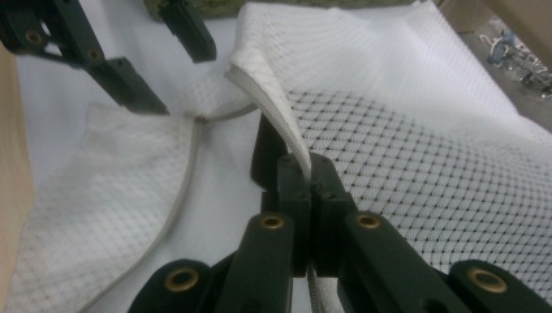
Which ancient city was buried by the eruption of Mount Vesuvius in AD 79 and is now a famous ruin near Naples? Pompeii
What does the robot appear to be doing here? It seems to be handling a mesh fabric item by gripping its edge, perhaps to open or close it.
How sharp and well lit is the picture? It is somewhat dim and a little soft, but the main shapes are still easy to make out.
How far away does point 423,16 sit from the point where this was shot? 40.6 centimeters
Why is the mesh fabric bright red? The mesh fabric isn't red; it is white.
